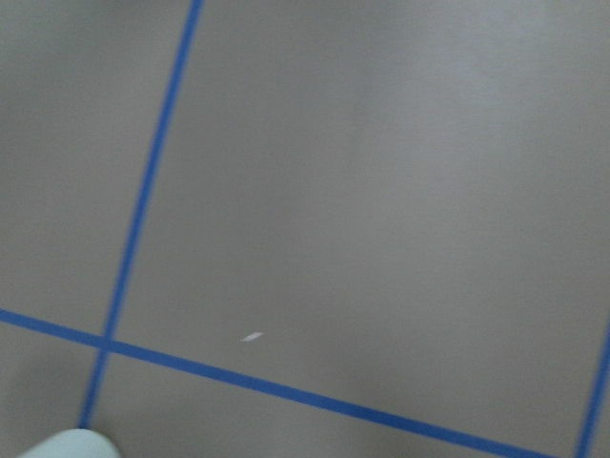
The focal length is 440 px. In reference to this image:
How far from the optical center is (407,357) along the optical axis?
34.9 cm

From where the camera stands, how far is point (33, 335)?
37.4 centimetres

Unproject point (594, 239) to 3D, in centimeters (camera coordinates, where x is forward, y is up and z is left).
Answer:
(34.1, -1.0, -22.3)

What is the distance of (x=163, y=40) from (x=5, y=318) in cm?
27.4

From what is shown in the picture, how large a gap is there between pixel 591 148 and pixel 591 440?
8.85 inches

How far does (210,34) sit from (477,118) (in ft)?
0.759

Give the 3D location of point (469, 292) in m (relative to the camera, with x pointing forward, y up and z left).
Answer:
(0.347, -0.051, -0.128)

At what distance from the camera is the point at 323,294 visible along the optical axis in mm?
356

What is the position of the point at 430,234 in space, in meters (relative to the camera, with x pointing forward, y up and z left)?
(0.351, -0.005, -0.099)

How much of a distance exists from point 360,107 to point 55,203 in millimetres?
271

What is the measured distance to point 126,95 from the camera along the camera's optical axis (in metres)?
0.376

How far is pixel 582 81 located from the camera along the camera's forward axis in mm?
347

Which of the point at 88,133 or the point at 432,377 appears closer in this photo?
the point at 432,377

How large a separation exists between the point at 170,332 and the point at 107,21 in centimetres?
27.2

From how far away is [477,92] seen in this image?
0.353 m

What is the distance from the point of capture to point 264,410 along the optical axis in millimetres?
356

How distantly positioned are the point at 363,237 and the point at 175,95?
19.7cm

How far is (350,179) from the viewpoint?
0.358 meters

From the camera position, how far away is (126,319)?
0.369 meters

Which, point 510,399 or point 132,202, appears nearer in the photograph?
point 510,399
